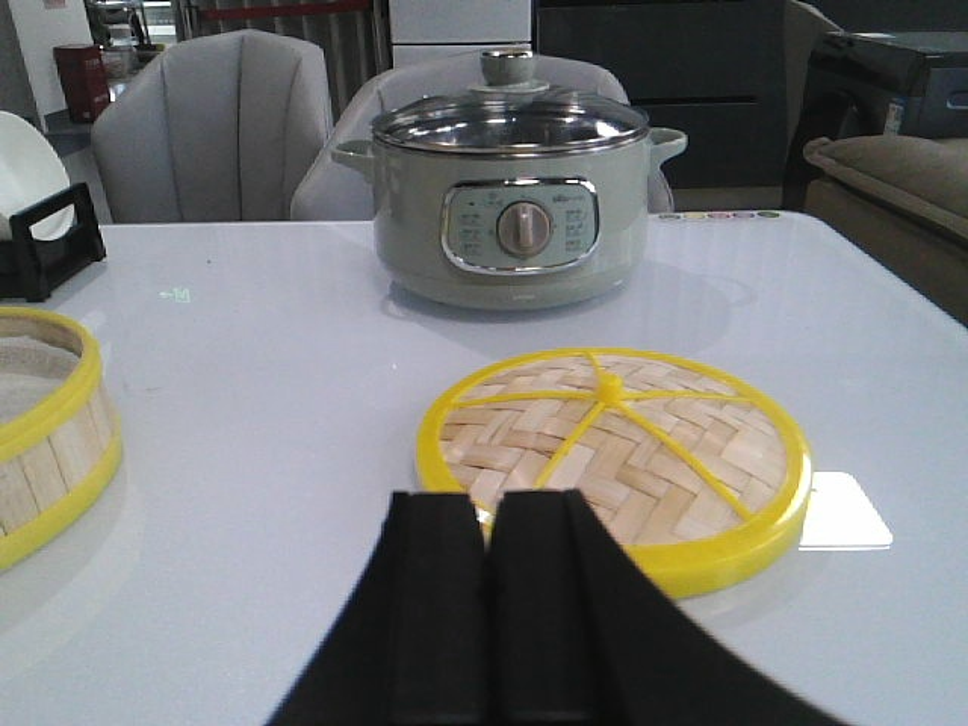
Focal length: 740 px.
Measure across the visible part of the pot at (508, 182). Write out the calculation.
Real size: about 25.2 cm
Edge pixels: (374, 121), (639, 261)
Apparent size = sqrt((639 - 374)^2 + (261 - 121)^2) = 300 px
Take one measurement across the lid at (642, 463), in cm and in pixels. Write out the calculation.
Real size: about 21.5 cm
Edge pixels: (447, 391), (802, 522)
Apparent size = sqrt((802 - 447)^2 + (522 - 391)^2) = 378 px
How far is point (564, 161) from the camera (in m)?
0.554
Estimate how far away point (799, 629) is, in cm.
32.6
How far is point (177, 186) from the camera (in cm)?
153.5
